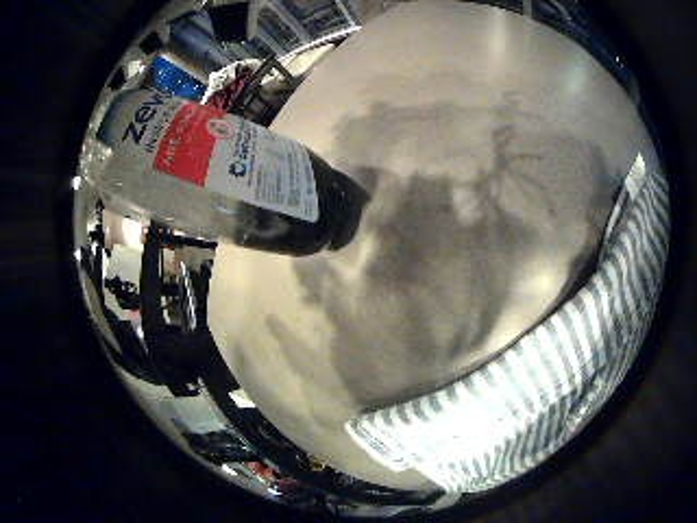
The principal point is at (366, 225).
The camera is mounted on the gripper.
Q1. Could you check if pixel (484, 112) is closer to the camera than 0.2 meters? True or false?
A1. true

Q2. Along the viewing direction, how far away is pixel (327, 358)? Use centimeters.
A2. Maybe 9.9 centimeters.

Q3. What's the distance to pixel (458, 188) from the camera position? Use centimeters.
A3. About 9.3 centimeters.

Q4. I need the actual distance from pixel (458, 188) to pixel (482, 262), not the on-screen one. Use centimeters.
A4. Around 4.6 centimeters.

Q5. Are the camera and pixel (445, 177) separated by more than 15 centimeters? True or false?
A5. false

